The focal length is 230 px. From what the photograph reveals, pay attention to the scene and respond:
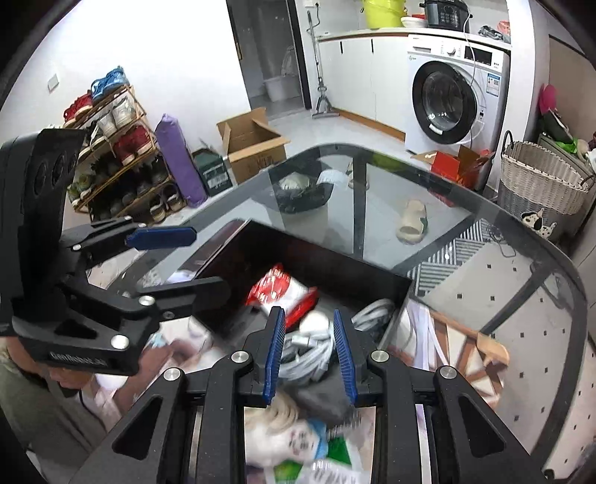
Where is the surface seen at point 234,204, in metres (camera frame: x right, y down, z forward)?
(-0.148, -0.106, 0.429)

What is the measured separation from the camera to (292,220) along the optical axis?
1.417 ft

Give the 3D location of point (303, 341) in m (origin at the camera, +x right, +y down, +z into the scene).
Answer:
(-0.005, 0.073, 0.191)

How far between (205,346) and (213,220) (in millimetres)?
257

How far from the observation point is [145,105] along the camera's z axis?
2.808ft

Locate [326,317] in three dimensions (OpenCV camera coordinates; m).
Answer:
(0.017, 0.060, 0.226)

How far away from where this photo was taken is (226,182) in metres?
1.221

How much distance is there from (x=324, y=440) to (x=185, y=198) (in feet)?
4.363

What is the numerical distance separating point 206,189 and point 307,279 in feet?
3.946

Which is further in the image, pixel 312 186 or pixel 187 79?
pixel 187 79

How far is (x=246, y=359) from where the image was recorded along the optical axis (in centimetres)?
7.6

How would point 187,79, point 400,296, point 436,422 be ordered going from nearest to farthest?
point 436,422, point 400,296, point 187,79

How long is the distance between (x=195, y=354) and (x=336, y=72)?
2239mm

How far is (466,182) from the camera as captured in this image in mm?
869

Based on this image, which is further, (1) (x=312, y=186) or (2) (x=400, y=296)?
(1) (x=312, y=186)

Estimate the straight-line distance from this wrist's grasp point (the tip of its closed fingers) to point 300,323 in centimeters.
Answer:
10.1

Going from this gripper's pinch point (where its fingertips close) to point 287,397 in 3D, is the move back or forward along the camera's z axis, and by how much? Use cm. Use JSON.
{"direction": "forward", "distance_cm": 3.8}

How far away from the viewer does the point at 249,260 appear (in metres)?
0.247

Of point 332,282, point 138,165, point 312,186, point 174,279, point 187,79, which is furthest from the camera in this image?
point 138,165

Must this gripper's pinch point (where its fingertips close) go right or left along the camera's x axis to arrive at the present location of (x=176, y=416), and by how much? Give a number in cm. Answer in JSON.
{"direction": "left", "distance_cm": 4.2}

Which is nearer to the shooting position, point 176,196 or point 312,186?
point 312,186

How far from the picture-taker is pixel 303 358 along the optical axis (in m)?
0.180

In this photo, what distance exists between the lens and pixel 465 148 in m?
0.862

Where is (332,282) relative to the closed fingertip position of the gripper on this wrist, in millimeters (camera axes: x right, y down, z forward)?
(21, -12, 95)

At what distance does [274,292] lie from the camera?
23.0 centimetres

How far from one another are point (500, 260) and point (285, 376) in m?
0.373

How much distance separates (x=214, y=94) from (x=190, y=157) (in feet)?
1.545
